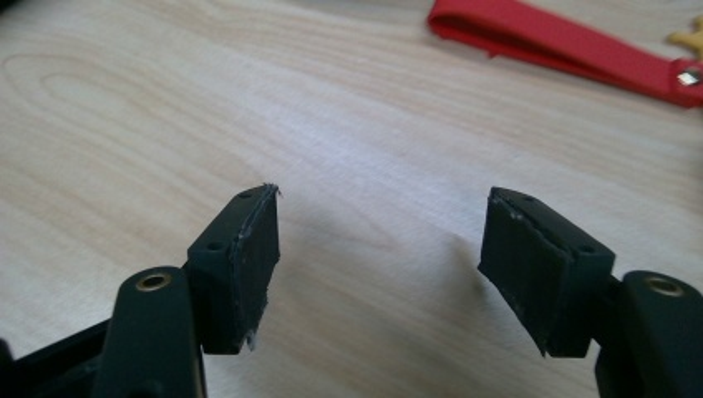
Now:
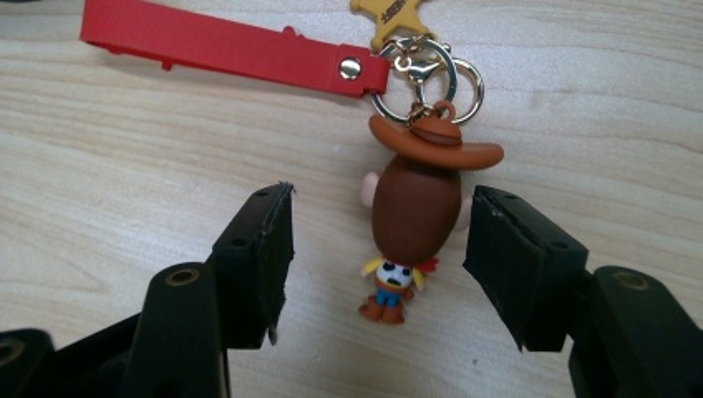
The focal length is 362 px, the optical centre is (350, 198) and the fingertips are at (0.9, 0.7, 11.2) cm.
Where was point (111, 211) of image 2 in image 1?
[416, 165]
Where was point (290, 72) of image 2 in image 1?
[629, 71]
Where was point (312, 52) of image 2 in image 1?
[648, 60]
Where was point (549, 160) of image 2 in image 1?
out of view
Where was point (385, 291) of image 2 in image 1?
out of view
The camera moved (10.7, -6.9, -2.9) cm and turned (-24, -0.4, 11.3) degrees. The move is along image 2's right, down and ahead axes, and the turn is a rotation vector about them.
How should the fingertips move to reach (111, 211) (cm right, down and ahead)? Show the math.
In image 1: (416, 165)
Lens distortion: small
With the camera's turn undone = (416, 165) rotated by (24, 0.4, -11.3) degrees = (403, -19)
Shift in x = 403 - 111 = 292 px
Pixels from centre = 403 - 350 = 53 px
Depth = (focal length × move right - pixels from centre × move ahead) / shift = (362 × 10.7 - 53 × (-2.9)) / 292 = (3873.4 - (-153.7)) / 292 = 4027.1 / 292 = 13.8 cm
Right of the camera = (x - centre x) × depth / focal length = (111 - 350) × 13.8 / 362 = -9.1 cm
Down from the camera = (y - centre y) × depth / focal length = (211 - 198) × 13.8 / 362 = 0.5 cm
From the fingertips = (right, down, depth) - fingertips = (-9.1, 0.5, 13.8) - (0.9, 0.7, 11.2) = (-10.0, -0.2, 2.6) cm
Is that point where the fingertips would close? no
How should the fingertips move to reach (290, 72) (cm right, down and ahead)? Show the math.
In image 1: (629, 71)
Lens distortion: small
With the camera's turn undone = (629, 71) rotated by (24, 0.4, -11.3) degrees = (672, -227)
Shift in x = 672 - 290 = 382 px
Pixels from centre = 672 - 350 = 322 px
Depth = (focal length × move right - pixels from centre × move ahead) / shift = (362 × 10.7 - 322 × (-2.9)) / 382 = (3873.4 - (-933.8)) / 382 = 4807.2 / 382 = 12.6 cm
Right of the camera = (x - centre x) × depth / focal length = (290 - 350) × 12.6 / 362 = -2.1 cm
Down from the camera = (y - centre y) × depth / focal length = (72 - 198) × 12.6 / 362 = -4.4 cm
From the fingertips = (right, down, depth) - fingertips = (-2.1, -4.4, 12.6) - (0.9, 0.7, 11.2) = (-3.0, -5.1, 1.4) cm
Is that point where the fingertips would close? no
